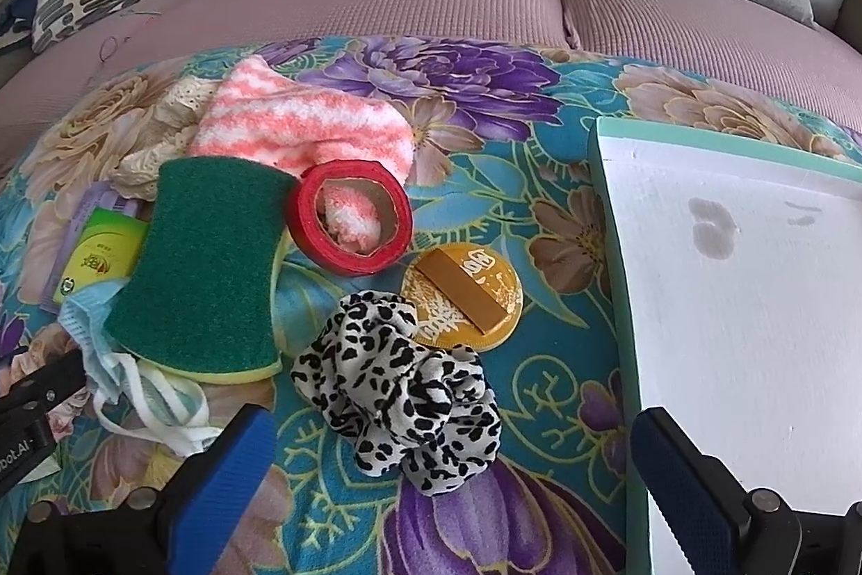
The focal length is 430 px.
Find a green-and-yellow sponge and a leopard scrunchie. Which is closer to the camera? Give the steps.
Green-and-yellow sponge: pixel (199, 272), depth ≈ 15.0 cm
Leopard scrunchie: pixel (401, 398), depth ≈ 12.1 cm
Depths: 12.1 < 15.0
Answer: leopard scrunchie
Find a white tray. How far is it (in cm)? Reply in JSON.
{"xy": [789, 314], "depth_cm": 17.0}
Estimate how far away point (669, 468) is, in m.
0.084
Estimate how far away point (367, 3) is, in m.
0.408
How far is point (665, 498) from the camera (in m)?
0.084
